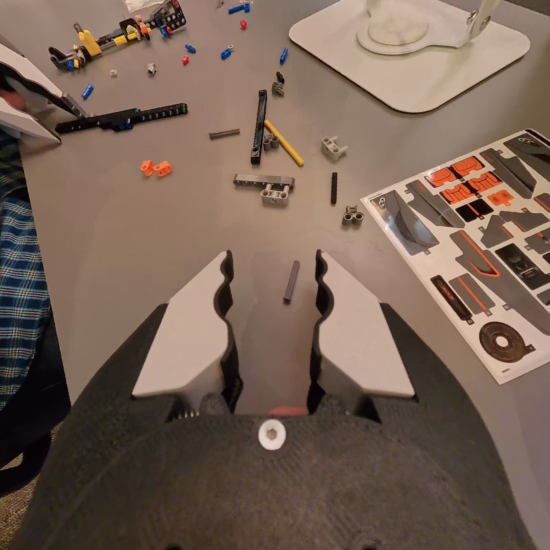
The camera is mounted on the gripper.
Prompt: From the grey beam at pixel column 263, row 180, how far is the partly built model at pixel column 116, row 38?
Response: around 35.3 cm

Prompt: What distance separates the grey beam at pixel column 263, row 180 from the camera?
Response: around 20.2 cm

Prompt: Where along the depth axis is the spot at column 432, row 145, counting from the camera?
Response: around 20.4 cm

